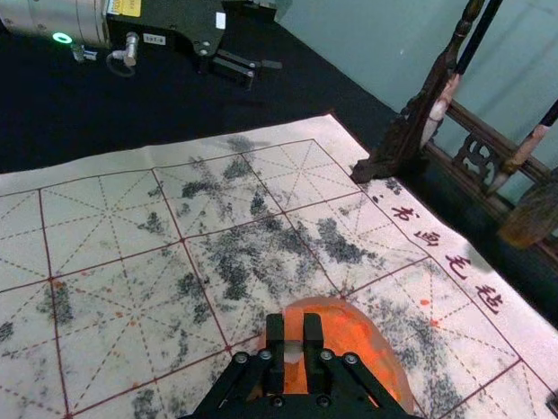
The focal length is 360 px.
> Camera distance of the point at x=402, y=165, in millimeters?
The depth is 390mm.
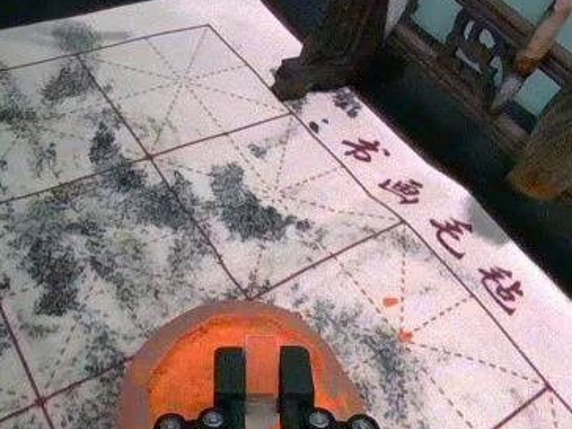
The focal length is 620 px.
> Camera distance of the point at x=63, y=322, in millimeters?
The depth is 258mm.
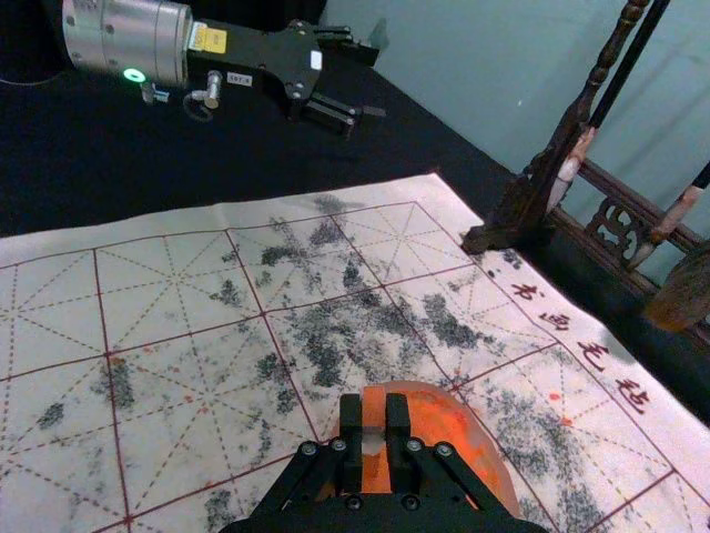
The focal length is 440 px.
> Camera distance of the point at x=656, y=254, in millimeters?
The depth is 395mm.
